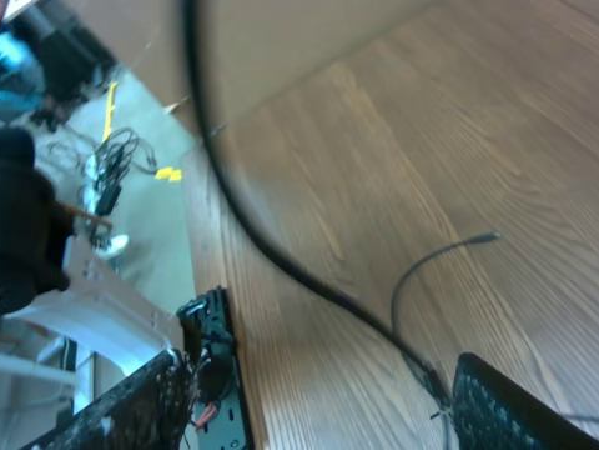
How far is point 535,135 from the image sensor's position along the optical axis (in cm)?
57.1

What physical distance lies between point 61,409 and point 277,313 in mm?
1770

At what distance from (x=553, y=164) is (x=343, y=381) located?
412mm

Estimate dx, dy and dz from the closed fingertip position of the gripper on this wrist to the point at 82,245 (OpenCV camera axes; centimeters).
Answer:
(-17.7, -1.8, 23.7)

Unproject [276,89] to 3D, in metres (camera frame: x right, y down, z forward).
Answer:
(-0.050, -0.301, 0.904)

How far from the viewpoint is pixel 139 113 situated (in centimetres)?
307.1

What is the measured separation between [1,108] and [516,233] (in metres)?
4.05

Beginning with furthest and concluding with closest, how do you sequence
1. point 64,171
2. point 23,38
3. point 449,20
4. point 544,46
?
point 23,38
point 64,171
point 449,20
point 544,46

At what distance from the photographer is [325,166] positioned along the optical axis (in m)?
0.73

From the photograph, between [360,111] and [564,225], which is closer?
[564,225]

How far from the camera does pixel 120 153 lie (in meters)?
2.85

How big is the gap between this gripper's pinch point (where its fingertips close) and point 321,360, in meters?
0.48

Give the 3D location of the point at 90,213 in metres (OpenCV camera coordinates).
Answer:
(-1.278, -0.073, 2.568)

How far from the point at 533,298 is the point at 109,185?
2.70 metres

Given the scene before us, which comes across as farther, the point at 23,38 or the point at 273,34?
the point at 23,38

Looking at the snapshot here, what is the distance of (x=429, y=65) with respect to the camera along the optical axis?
74.4 cm

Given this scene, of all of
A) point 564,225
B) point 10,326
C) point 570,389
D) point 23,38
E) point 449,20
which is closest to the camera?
point 570,389

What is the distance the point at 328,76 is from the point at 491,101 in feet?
1.16

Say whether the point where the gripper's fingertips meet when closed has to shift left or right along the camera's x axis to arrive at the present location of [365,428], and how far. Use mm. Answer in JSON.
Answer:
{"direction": "right", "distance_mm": 73}

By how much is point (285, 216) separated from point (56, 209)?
42.8cm

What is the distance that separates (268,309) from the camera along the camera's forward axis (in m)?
0.63

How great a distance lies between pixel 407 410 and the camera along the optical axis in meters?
0.47

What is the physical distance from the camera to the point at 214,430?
0.55 meters

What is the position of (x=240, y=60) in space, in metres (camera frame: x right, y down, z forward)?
(-0.119, -0.335, 0.832)

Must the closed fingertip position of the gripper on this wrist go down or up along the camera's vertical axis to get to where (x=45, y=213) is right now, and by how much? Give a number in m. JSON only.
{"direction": "up", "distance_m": 0.043}

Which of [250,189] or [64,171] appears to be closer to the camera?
[250,189]

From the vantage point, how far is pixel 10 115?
3.50 m
